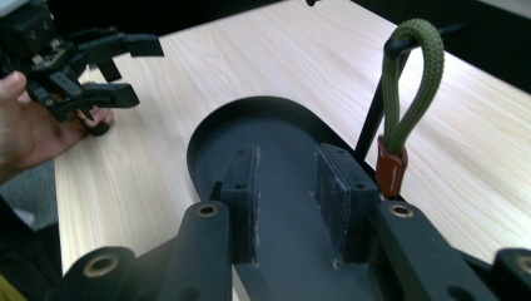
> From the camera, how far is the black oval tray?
9.5 inches
